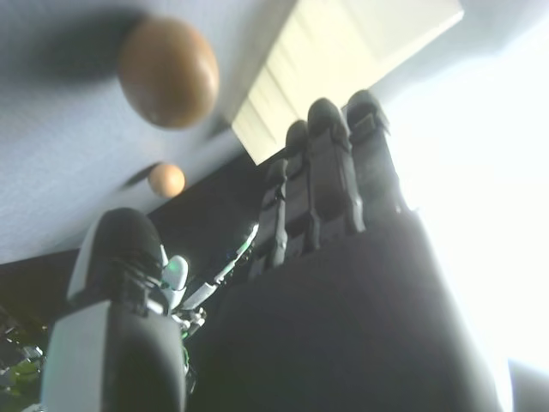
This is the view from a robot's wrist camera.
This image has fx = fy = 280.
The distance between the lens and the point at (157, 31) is 10.7 centimetres.
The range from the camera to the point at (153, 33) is 10.7 centimetres.
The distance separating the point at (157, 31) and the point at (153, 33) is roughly 0.2 centimetres.
